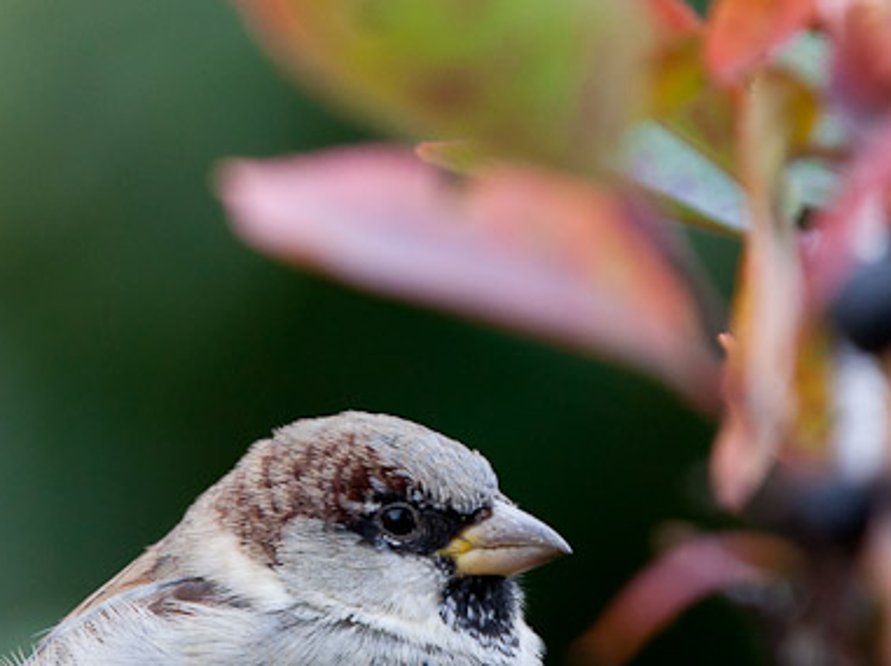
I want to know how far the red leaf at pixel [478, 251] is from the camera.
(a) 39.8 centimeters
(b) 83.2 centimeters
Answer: (a) 39.8 centimeters
